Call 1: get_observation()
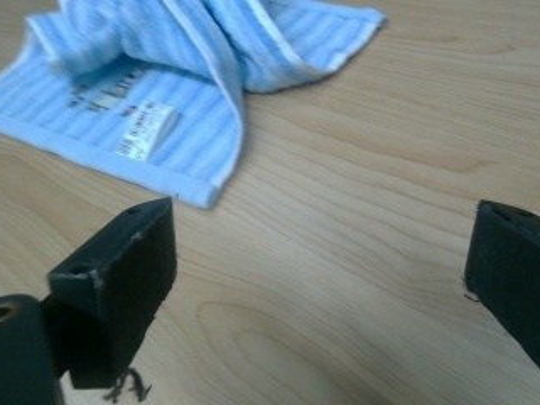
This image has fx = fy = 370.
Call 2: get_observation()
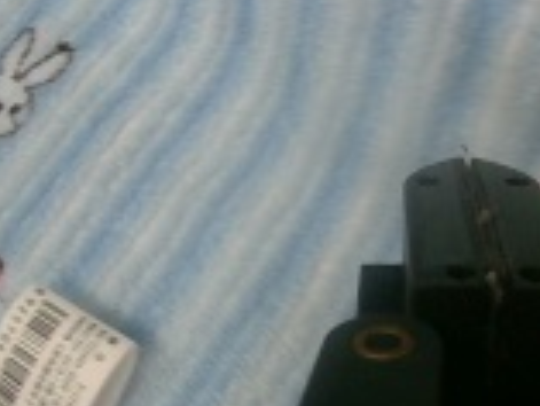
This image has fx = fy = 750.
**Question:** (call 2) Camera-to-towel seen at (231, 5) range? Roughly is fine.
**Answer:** approximately 18 cm

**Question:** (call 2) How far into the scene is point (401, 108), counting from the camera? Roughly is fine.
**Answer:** approximately 16 cm

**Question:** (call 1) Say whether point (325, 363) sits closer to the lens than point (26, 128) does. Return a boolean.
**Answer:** true

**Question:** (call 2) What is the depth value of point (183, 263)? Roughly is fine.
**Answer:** approximately 15 cm

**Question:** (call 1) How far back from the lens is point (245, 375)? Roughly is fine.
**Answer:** approximately 14 cm

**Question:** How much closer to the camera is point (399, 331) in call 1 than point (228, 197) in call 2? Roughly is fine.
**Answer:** 2 cm

